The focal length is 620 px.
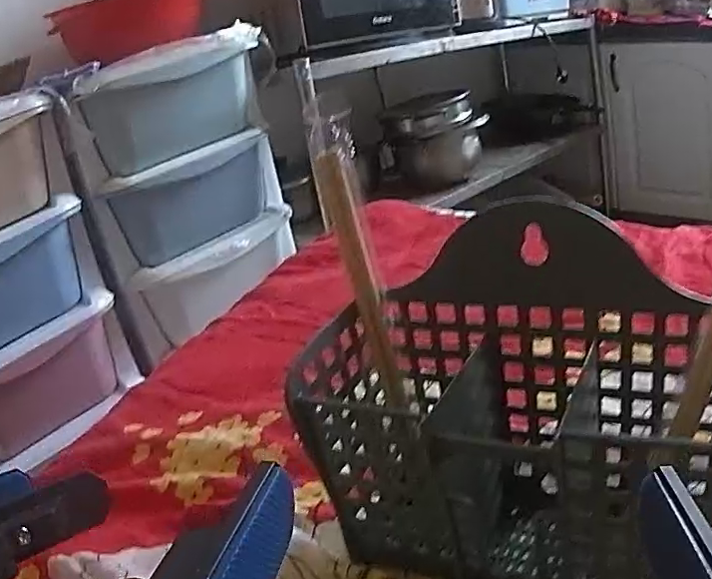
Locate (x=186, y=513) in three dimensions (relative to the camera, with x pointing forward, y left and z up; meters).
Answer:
(0.356, 0.110, -0.137)

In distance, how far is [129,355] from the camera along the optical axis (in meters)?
1.019

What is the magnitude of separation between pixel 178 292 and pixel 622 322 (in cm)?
87.6

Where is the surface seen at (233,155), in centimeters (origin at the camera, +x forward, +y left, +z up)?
(101.1, 21.1, 22.6)

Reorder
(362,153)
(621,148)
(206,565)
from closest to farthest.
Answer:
1. (206,565)
2. (362,153)
3. (621,148)

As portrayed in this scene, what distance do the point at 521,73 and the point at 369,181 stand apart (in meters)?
0.918

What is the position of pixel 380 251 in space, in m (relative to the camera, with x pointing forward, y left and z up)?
(0.663, -0.026, 0.041)

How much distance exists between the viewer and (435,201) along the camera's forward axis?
1.353 metres

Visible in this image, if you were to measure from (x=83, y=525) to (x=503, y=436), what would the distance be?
193 millimetres

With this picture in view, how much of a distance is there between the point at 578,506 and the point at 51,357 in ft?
2.841

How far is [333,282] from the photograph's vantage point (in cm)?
61.0

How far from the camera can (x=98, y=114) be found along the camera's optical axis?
862mm

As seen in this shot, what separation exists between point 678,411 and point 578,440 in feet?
0.195

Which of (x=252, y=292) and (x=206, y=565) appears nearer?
(x=206, y=565)

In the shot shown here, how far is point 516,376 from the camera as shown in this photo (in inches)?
10.88

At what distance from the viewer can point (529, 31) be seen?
1.488 m

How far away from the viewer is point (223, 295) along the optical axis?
3.494 ft

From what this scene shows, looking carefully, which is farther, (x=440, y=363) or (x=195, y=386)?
(x=195, y=386)

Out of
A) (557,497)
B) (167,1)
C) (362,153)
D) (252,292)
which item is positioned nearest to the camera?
(557,497)

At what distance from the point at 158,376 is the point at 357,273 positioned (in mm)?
307

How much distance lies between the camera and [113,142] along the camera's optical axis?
0.895m

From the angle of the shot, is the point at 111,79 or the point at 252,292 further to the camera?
the point at 111,79

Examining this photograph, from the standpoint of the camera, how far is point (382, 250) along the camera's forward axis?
2.173 feet
